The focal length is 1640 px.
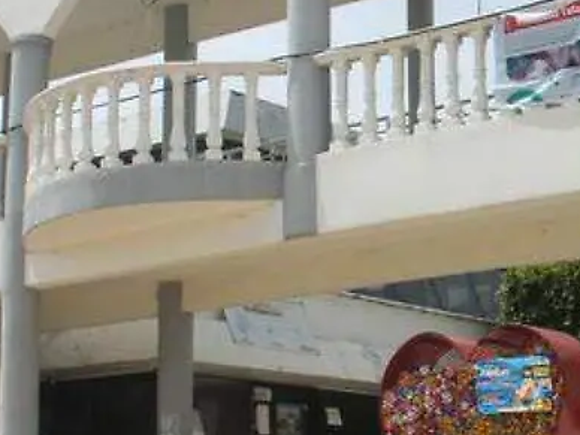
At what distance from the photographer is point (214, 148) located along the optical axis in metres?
13.7

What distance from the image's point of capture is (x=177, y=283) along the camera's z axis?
1727cm

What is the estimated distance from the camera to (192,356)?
17613mm

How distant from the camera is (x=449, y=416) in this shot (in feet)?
27.3

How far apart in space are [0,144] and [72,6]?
4.84 feet

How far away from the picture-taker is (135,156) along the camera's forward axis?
1395 centimetres

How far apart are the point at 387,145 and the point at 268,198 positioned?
116 cm

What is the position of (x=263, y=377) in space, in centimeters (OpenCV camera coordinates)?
(-32, 202, 2101)

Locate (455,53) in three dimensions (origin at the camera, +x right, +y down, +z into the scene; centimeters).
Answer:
(127, -127, 1261)

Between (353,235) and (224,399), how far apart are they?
7653 millimetres

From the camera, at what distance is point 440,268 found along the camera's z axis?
15608mm

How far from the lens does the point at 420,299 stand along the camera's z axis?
24.9 meters

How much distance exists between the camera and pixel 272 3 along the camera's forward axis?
1754 centimetres

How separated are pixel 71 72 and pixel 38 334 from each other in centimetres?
514

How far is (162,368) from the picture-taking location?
17002 millimetres

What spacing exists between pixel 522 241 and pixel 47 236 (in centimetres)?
419

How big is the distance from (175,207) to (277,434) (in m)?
8.24

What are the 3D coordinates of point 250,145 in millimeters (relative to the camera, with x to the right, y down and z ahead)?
(-317, -587, 13541)
